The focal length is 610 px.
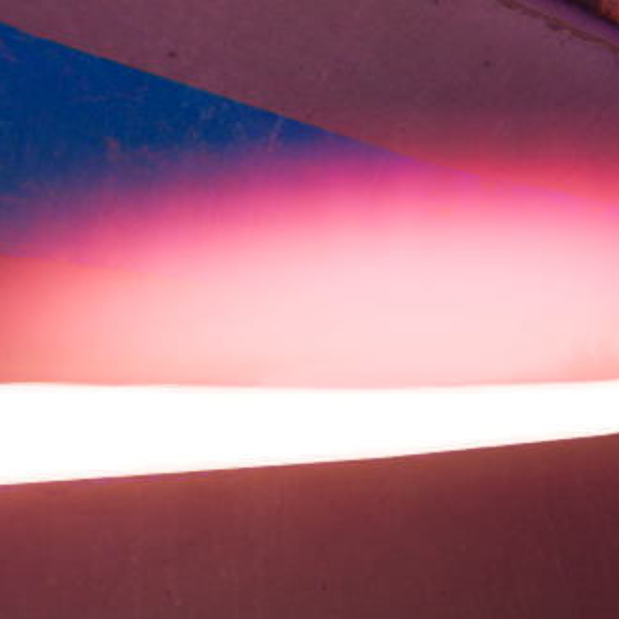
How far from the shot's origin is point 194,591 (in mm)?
4861

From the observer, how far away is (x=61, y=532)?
15.2 ft

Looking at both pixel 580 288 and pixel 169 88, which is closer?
pixel 169 88

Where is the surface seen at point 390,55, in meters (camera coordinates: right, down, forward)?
(0.76, -2.22, 5.64)

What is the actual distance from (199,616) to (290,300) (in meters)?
2.95

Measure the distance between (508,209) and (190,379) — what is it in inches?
165

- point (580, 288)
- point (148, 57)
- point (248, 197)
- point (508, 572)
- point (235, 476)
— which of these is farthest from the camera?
point (580, 288)

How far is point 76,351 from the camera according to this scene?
5.06 metres

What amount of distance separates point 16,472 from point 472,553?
4499 mm

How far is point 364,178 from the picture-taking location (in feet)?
20.5

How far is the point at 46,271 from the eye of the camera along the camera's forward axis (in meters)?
5.04

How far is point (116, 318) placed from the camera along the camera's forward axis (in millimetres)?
5246

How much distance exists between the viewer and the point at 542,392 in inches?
324

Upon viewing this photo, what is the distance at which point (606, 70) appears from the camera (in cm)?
649

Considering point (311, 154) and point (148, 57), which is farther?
point (311, 154)

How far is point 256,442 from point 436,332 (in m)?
2.42

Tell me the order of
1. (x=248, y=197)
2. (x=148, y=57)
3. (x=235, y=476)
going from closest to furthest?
(x=148, y=57) < (x=235, y=476) < (x=248, y=197)

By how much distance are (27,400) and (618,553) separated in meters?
6.92

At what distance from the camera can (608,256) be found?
26.8 ft

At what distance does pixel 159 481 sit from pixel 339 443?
2212 millimetres

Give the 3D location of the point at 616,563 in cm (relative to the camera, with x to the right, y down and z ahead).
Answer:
(391, 324, 697)

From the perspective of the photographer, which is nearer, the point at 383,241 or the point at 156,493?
the point at 156,493

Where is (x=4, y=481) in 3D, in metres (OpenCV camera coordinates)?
(-2.39, 1.41, 5.07)
